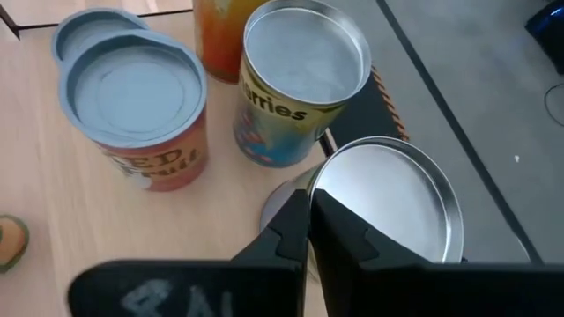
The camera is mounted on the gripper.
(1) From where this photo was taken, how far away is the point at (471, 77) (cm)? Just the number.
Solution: 187.8
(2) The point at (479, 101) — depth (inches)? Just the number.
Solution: 71.5
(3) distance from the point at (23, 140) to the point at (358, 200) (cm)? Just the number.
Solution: 38.7
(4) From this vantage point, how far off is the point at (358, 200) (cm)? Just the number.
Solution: 13.1
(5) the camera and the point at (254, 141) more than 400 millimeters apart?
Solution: no
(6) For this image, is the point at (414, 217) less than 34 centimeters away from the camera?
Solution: yes
